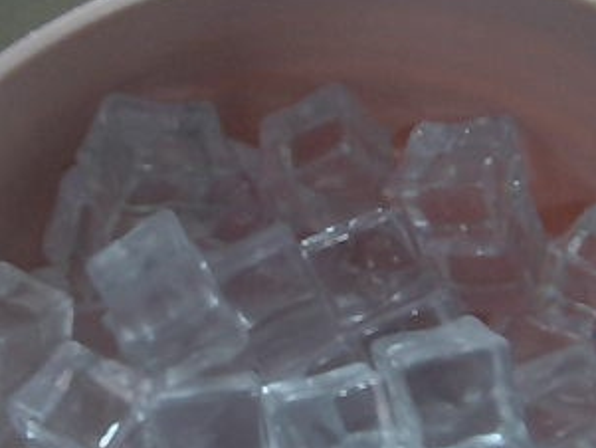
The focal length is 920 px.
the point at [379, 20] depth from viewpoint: 166mm.
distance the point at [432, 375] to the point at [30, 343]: 80mm.
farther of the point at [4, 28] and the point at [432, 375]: The point at [4, 28].
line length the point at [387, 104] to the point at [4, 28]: 113mm.
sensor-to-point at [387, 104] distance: 195mm.
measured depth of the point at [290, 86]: 191mm.
